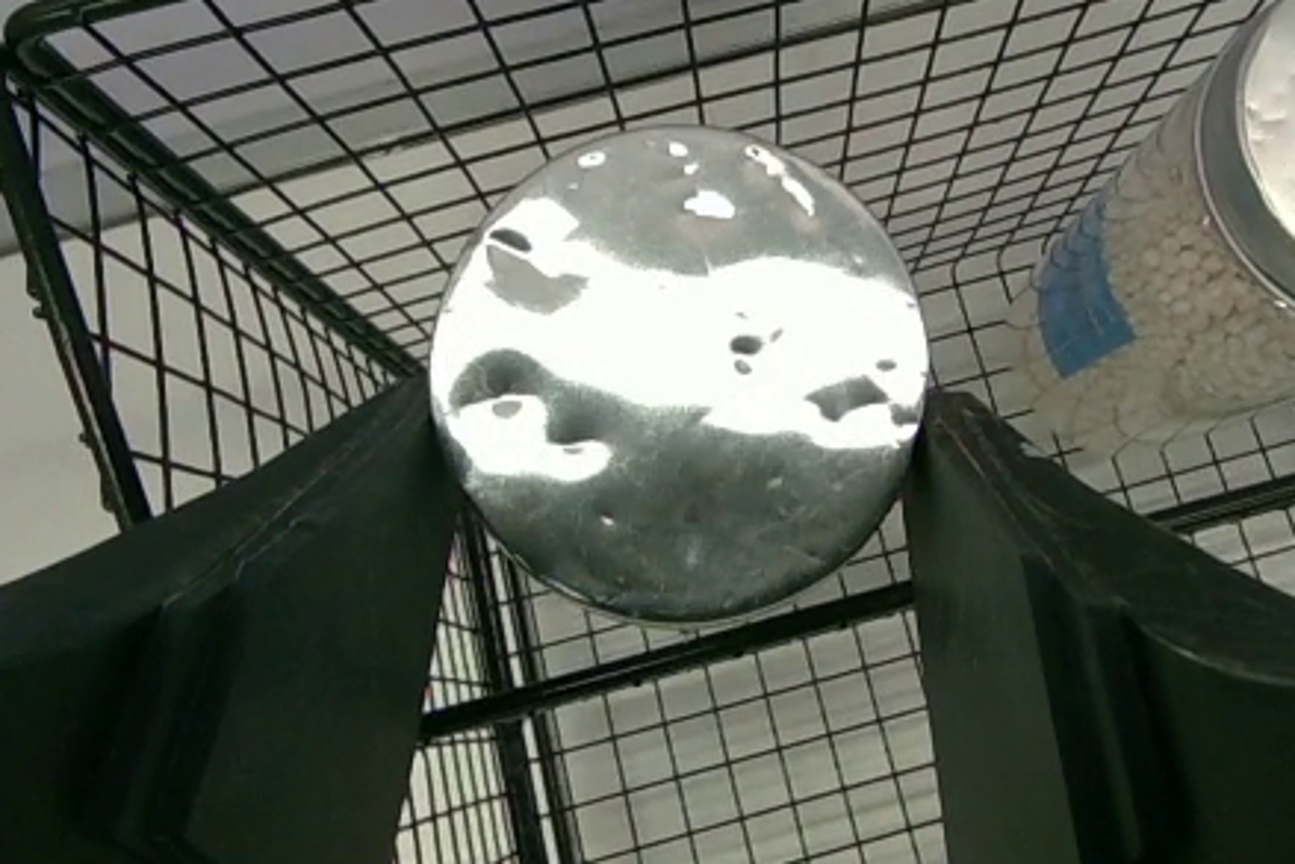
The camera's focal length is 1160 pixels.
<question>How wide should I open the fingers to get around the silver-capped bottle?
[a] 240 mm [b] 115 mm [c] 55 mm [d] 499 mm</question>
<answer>[c]</answer>
